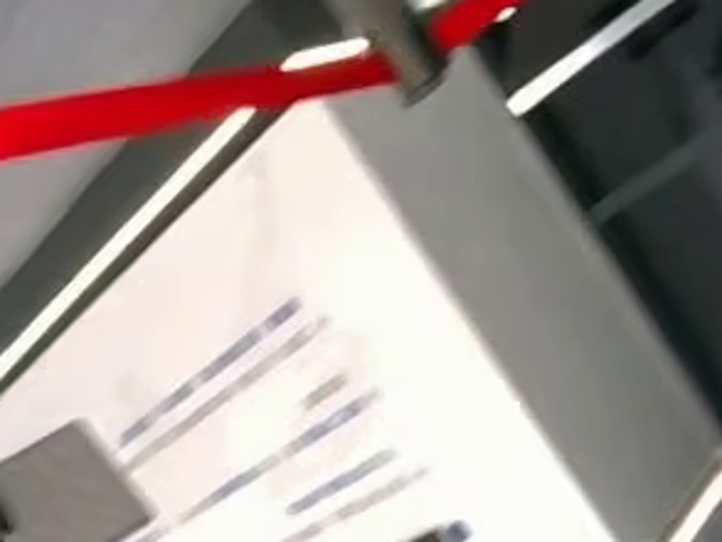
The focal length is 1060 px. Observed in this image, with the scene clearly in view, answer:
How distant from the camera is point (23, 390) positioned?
4.03m

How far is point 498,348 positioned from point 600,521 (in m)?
0.60

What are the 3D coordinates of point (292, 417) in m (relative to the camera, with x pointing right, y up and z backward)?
(-0.224, -0.494, -3.535)

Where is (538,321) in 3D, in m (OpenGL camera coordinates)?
(0.575, -0.167, -3.396)

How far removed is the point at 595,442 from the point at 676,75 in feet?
4.50

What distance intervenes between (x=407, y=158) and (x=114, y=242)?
1048mm

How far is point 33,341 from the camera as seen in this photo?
388.3cm

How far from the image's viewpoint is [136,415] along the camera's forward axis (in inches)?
150.95

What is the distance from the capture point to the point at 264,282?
3.47 metres

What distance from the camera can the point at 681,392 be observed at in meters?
3.77

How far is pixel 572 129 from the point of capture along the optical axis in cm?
403.5

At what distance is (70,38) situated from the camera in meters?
2.71

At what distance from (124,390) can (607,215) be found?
187.2 cm

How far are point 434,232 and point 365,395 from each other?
56.7cm

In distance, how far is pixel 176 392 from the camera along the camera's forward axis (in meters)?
3.74

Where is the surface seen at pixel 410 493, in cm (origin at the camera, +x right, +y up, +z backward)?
(16.4, -72.7, -339.5)

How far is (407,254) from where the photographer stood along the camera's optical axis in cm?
320.7
